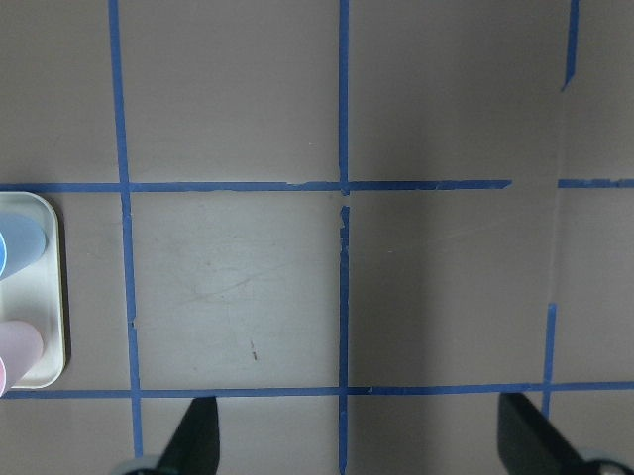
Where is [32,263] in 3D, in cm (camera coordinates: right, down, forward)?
(-31.7, 2.7, 50.5)

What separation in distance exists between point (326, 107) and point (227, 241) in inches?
7.20

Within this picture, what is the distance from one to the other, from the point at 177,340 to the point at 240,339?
7.1cm

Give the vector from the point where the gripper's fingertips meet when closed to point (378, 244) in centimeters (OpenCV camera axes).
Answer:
(5.4, -5.1, 35.6)

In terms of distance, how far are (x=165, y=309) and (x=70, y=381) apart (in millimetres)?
142

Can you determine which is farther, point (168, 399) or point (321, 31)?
point (168, 399)

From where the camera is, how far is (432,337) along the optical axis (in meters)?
0.534

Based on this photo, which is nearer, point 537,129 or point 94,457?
point 537,129

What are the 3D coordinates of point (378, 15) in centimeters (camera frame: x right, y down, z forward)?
(6.2, -23.5, 48.1)

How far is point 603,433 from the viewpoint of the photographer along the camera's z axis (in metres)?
0.557

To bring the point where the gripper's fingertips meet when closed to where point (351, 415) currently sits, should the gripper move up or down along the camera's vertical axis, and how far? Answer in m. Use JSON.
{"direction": "down", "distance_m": 0.151}

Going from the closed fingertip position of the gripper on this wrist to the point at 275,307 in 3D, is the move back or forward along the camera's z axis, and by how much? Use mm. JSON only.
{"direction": "forward", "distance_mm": 364}

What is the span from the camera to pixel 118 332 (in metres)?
0.524

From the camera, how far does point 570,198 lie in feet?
1.689

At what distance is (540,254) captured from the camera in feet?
1.716

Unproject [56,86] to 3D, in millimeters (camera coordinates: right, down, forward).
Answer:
(-277, -162, 484)

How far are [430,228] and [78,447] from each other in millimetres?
486

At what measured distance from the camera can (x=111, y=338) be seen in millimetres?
525

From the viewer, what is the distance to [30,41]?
0.477m

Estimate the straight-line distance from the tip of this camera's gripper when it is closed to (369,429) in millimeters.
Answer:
427

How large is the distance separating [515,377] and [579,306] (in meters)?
0.111

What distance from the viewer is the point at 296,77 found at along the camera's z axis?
48.8 cm

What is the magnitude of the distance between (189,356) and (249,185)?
20.9 centimetres

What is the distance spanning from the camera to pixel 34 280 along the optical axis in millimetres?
509
